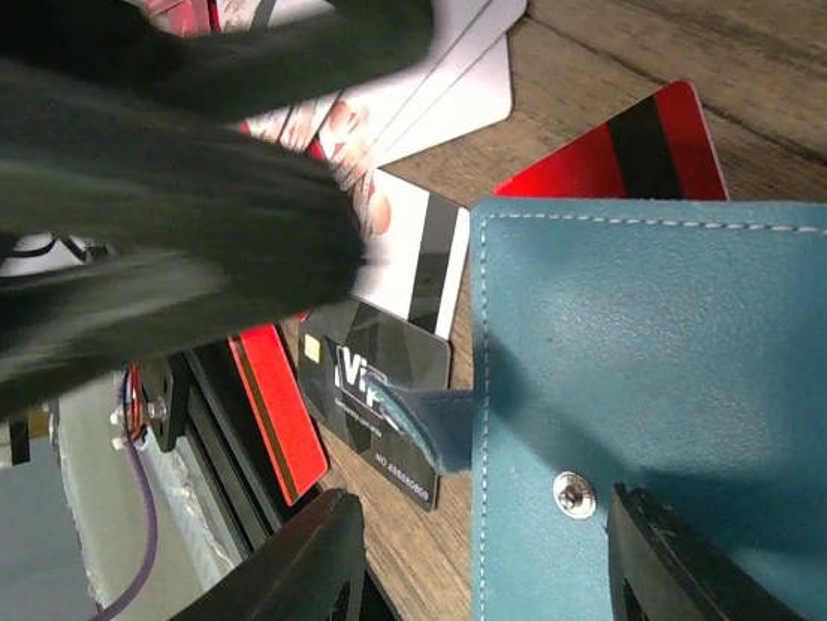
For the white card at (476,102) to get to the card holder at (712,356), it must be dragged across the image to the right.
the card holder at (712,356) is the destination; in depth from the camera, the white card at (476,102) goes closer
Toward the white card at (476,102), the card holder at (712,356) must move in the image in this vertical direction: up.
